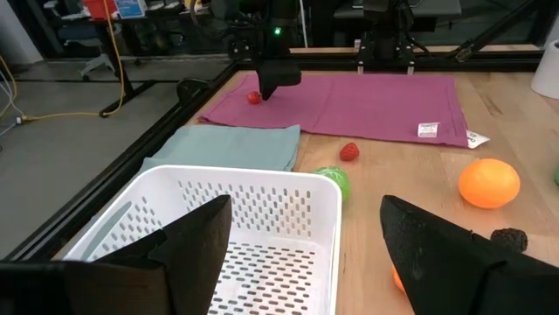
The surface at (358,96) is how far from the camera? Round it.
55 centimeters
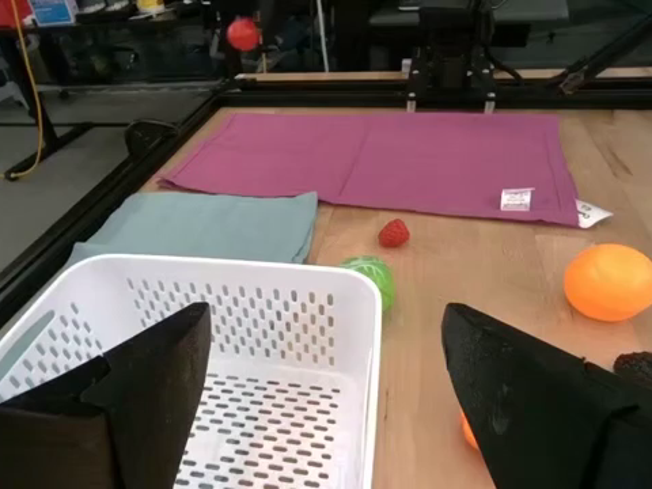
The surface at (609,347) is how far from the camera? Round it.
31 centimeters
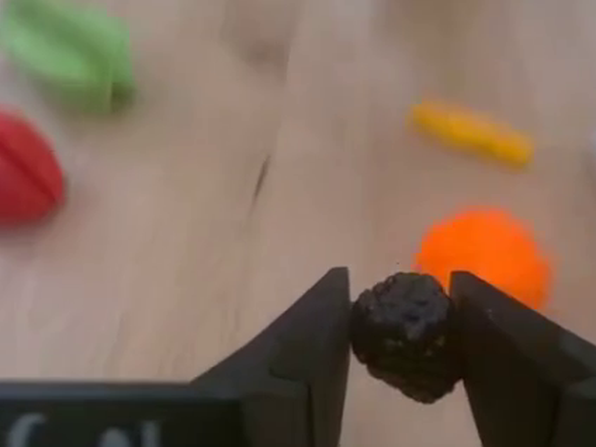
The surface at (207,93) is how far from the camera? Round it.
25 centimeters
